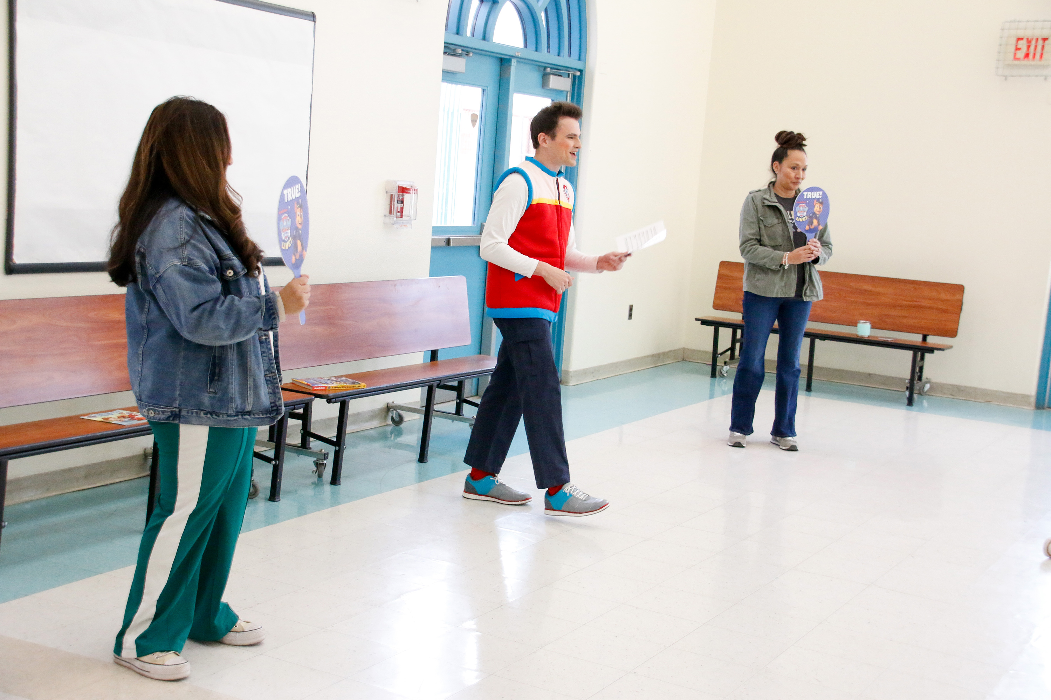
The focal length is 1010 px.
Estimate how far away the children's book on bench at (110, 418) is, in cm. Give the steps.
Edges: (81, 416), (146, 422)
Physical span ≈ 23.3 cm
Span in the image = √((146 - 81)² + (422 - 416)²) = 65 px
Depth = focal length × physical span / span in the image = 1010 × 23.3 / 65 = 362.0 cm
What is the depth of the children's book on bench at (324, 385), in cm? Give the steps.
Edges: (296, 385), (363, 382)
Physical span ≈ 29.7 cm
Span in the image = √((363 - 296)² + (385 - 382)²) = 67 px
Depth = focal length × physical span / span in the image = 1010 × 29.7 / 67 = 447.7 cm
